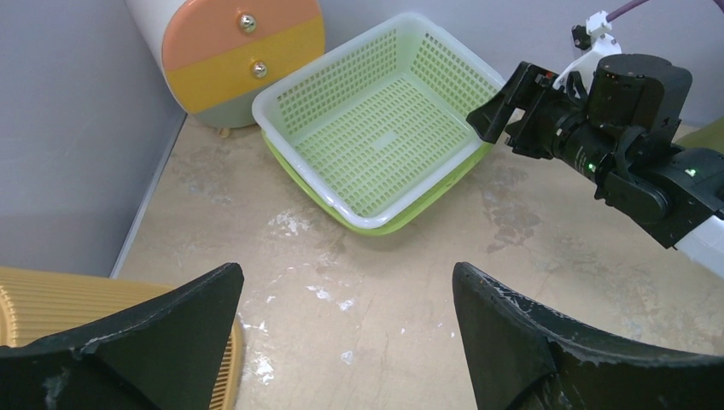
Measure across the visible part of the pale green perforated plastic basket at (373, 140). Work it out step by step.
True size ≈ 28.0 cm
Edge pixels: (334, 49), (446, 189)
Apparent size = √((446 − 334)² + (189 − 49)²) = 179 px
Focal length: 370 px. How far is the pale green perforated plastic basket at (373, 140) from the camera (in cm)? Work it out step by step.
Depth = focal length × true size / apparent size = 370 × 28.0 / 179 = 57.9 cm
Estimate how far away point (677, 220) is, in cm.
30.5
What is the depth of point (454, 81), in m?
0.635
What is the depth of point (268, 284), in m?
0.525
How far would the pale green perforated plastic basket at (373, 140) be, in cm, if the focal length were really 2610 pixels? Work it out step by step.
Depth = focal length × true size / apparent size = 2610 × 28.0 / 179 = 408.3 cm
